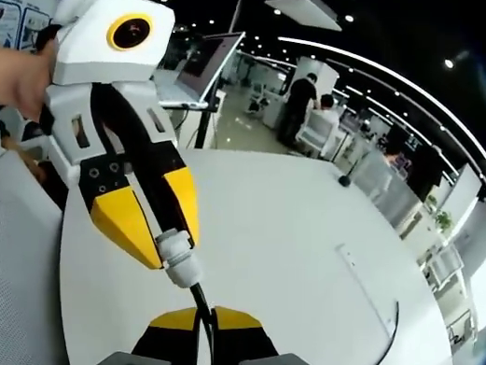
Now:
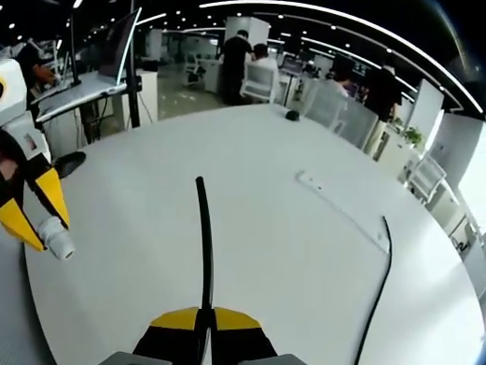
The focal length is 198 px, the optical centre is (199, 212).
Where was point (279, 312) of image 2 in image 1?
out of view
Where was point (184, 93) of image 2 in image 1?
[241, 119]
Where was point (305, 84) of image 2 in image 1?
[357, 144]
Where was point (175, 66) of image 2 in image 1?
[239, 89]
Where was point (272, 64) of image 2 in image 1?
[334, 118]
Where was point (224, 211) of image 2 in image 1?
[271, 266]
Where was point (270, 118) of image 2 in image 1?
[325, 178]
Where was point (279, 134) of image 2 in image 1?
[329, 199]
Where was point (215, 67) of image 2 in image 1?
[277, 103]
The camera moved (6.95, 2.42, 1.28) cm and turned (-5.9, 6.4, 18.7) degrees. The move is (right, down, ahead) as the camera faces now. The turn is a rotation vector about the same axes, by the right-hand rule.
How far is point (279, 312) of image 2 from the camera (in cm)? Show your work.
Match in image 1: out of view, so can't triangulate
Depth ~ 22.2 cm
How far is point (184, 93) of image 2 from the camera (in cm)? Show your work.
Match in image 1: (241, 119)
Lens distortion: too large to triangulate
Depth ~ 336.8 cm
